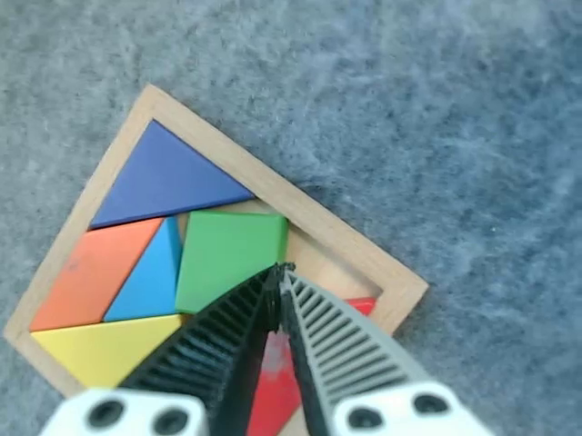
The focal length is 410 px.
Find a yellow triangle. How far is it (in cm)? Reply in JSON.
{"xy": [100, 353], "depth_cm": 15.6}
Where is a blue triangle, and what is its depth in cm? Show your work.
Pixel: (146, 294)
Edge pixels: (134, 266), (175, 290)
Apparent size = sqrt((175 - 134)^2 + (290 - 266)^2) = 48 px
Physical size: about 1.8 cm
Depth = focal length * physical size / apparent size = 410 * 1.8 / 48 = 15.4 cm
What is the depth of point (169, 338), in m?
0.095
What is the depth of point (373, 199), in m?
0.136
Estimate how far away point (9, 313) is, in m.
0.181
